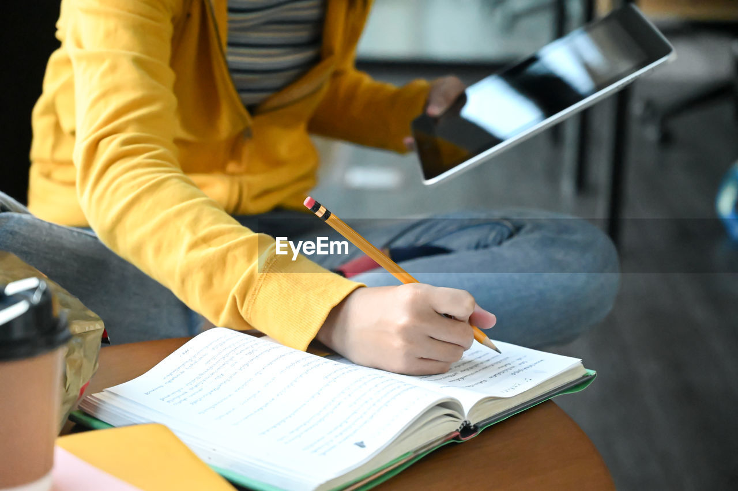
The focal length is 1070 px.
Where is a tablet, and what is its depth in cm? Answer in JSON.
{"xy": [539, 91], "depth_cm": 100.7}
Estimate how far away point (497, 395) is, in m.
0.64
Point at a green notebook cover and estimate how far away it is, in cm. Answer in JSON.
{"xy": [390, 466], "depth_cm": 58.6}
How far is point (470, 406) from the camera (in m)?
0.62
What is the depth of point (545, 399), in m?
0.67
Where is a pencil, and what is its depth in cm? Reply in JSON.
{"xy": [377, 255], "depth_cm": 71.2}
